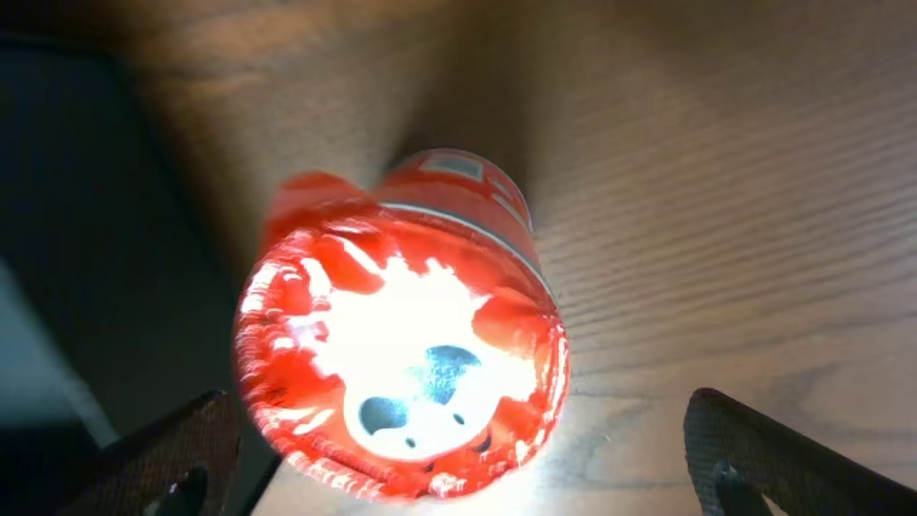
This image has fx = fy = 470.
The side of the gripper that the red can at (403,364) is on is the left.
